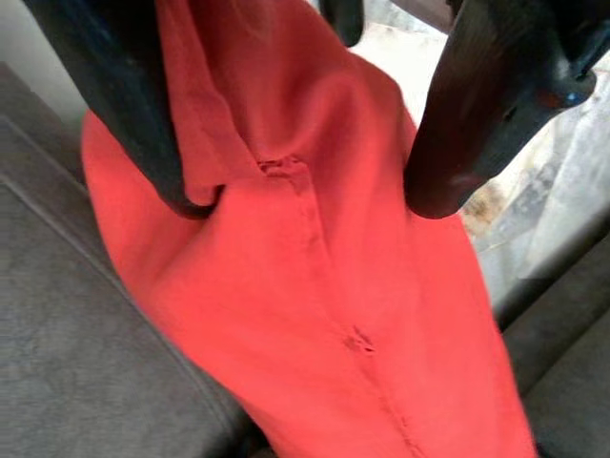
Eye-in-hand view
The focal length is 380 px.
<question>What's the straight distance from the spot at (x=397, y=294) over to the spot at (x=315, y=287)?</question>
<answer>~0.9 inches</answer>
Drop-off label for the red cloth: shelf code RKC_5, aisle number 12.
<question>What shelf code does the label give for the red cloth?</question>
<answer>The shelf code for the red cloth is RKC_5.</answer>
<question>I want to know how far the spot at (x=298, y=406) is from the spot at (x=541, y=180).</question>
<answer>~39.4 inches</answer>
<question>Would you say the spot at (x=541, y=180) is behind the spot at (x=162, y=144), depth-wise, from the camera's view?</question>
<answer>yes</answer>
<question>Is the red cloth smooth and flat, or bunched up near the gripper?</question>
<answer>Bunched up and creased</answer>
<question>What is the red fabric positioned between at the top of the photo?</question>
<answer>The red fabric is between the black gripper fingers.</answer>
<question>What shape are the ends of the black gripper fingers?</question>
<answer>The ends of the fingers are rounded.</answer>
